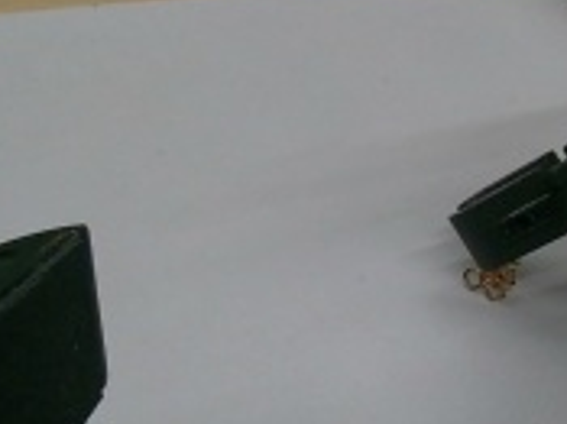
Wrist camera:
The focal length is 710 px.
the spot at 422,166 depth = 30.0 centimetres
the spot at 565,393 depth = 21.5 centimetres
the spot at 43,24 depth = 36.7 centimetres
